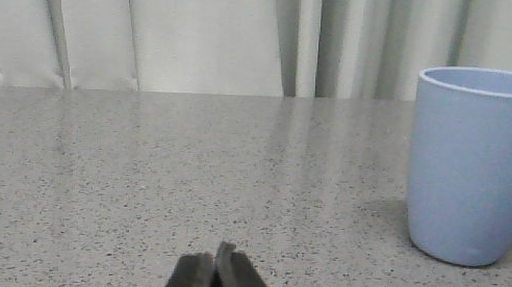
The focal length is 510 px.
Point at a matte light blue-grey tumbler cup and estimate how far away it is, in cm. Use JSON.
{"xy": [476, 172], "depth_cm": 27.3}
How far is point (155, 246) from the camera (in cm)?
30.8
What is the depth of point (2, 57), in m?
0.651
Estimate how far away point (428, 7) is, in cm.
66.2
